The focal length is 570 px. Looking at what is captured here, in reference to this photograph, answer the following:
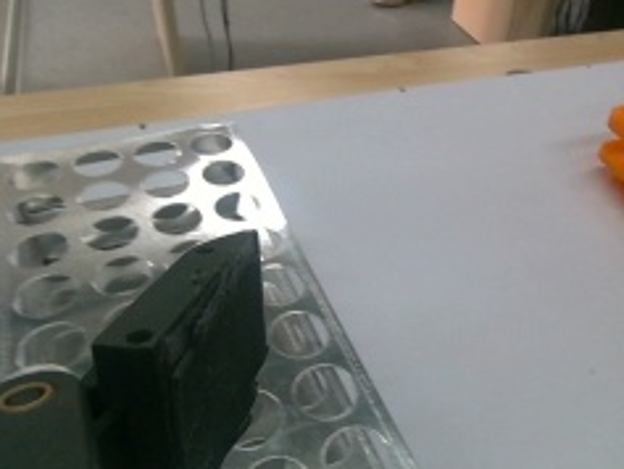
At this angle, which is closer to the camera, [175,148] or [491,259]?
[175,148]

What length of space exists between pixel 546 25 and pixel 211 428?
1905 millimetres

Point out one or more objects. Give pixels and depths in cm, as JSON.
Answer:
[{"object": "rack", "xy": [114, 220], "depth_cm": 23.1}]

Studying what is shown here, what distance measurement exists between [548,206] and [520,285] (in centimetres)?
8.0

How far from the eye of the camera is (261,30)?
2077 mm

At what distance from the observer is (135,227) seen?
0.228 m

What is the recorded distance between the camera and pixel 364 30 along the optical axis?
6.945 feet

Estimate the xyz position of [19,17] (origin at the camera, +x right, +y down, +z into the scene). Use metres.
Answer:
(-0.975, -0.736, 2.159)

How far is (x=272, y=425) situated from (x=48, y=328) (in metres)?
0.080

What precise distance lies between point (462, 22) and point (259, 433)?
2254 millimetres

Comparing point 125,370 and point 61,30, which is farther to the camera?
point 61,30

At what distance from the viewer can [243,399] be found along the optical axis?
0.089 metres

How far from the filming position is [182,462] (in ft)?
0.234

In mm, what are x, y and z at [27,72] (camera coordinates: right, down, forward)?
(-821, -474, 1857)

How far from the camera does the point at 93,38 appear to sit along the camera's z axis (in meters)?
2.046

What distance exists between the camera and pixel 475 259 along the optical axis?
320mm

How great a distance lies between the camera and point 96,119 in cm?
45.6

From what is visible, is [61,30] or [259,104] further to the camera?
[61,30]
